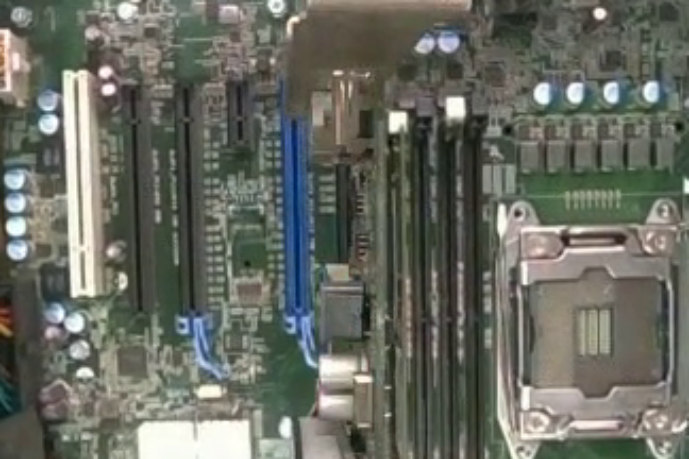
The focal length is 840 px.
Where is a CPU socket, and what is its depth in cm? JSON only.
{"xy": [592, 296], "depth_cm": 32.5}
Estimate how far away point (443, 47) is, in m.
0.32
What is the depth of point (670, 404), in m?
0.33
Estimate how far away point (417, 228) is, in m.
0.32
